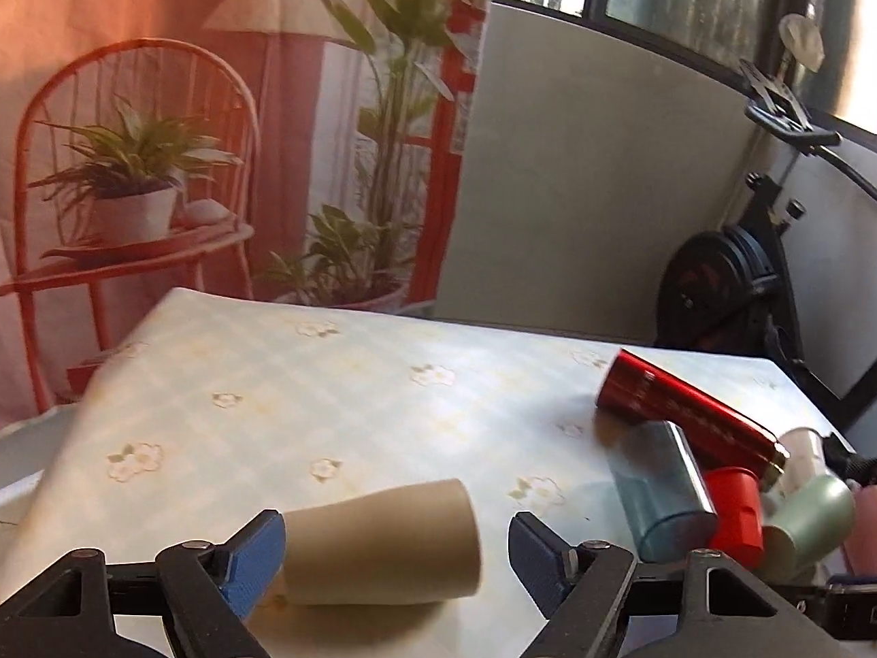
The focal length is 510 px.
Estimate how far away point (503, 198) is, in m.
1.375
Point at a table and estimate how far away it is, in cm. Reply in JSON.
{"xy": [337, 375], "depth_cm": 46.7}
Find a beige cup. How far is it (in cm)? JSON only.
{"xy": [383, 553], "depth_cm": 25.4}
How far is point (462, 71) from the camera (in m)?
0.909
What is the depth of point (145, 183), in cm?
68.0
